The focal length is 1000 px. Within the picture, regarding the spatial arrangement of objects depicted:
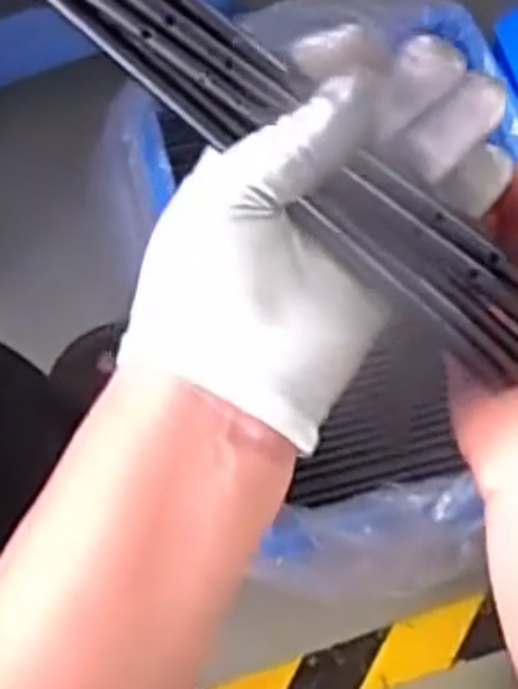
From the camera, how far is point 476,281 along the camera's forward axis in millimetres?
344

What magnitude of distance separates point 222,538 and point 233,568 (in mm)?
12

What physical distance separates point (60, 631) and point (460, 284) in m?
0.169

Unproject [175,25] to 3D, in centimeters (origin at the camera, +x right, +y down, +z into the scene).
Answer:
(-2.7, -10.3, 31.1)

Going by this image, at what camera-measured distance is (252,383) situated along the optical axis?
30.1 cm

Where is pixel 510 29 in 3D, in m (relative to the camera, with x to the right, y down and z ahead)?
(0.214, -0.271, 0.854)

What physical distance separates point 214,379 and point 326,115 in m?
0.088

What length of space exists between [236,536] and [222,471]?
0.070 ft

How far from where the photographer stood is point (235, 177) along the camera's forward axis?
302 mm

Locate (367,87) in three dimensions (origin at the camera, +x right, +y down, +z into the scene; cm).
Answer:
(3.3, -7.9, 30.5)

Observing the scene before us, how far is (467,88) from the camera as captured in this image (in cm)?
32.8

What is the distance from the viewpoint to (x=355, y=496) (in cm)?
75.2

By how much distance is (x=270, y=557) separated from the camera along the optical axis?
0.712 meters

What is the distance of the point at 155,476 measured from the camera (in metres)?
0.300

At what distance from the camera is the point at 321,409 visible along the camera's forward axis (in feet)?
1.047

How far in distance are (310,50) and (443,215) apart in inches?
2.84

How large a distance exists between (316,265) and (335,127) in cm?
5.0

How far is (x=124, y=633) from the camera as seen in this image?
0.297m
